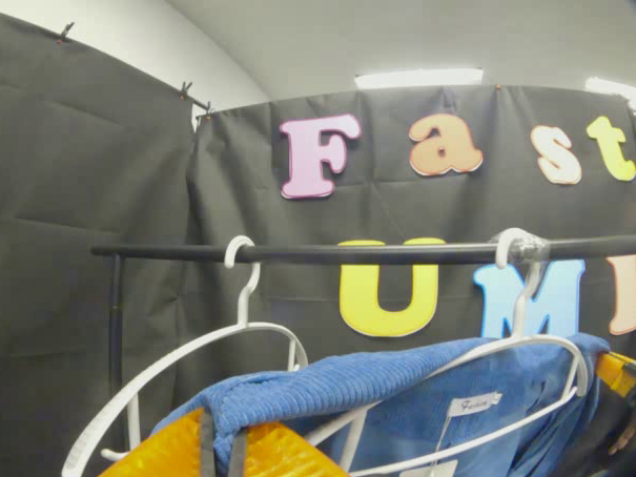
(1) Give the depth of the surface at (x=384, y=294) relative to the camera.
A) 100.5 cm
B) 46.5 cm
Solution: A)
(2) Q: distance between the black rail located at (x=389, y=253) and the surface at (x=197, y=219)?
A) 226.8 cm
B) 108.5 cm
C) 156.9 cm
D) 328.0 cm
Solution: B)
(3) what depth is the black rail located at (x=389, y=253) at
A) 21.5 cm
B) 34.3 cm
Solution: B)
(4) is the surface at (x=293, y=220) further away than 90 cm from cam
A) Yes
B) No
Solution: A)
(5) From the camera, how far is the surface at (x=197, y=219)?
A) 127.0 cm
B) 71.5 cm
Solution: A)
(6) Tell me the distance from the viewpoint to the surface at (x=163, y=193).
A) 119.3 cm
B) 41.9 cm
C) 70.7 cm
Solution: A)
